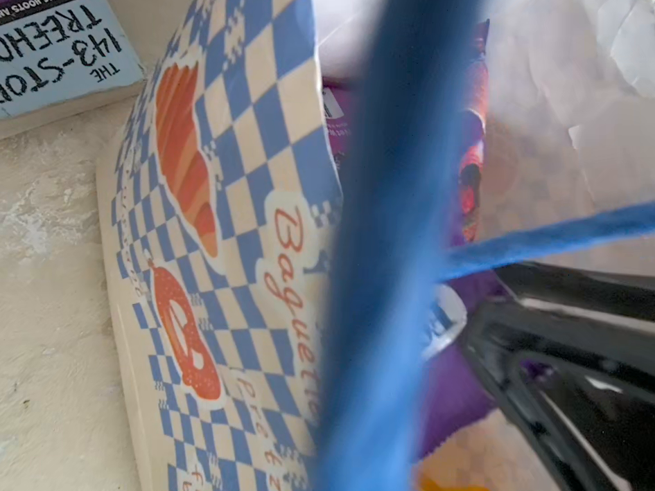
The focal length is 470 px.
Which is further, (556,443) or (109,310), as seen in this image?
(109,310)

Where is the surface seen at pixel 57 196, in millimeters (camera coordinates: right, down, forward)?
(-176, -31, 310)

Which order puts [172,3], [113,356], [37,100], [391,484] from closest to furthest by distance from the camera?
[391,484], [37,100], [113,356], [172,3]

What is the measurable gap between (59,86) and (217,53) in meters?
0.225

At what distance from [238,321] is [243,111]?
63 millimetres

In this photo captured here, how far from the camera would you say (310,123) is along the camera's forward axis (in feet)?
0.321

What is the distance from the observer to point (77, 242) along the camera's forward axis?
313 millimetres

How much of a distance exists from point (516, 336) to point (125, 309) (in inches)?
8.63

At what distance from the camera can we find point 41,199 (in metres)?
0.306

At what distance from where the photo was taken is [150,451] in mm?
275

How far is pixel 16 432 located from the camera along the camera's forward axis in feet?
0.931

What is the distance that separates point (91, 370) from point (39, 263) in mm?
71

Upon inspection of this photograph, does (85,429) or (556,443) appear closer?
(556,443)

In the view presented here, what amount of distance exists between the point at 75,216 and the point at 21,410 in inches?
4.43

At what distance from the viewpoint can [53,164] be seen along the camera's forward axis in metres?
0.312

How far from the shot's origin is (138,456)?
293mm

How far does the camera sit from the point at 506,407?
0.123 m

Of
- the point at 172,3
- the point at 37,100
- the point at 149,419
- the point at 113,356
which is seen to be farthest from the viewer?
the point at 172,3

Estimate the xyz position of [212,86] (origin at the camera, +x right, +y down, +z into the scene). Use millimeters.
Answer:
(-32, -42, 129)

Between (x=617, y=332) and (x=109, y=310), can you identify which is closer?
(x=617, y=332)

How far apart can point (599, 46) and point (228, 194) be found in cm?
17.6

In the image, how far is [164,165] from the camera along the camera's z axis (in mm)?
171

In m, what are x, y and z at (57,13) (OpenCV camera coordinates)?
(-0.176, -0.143, 0.305)
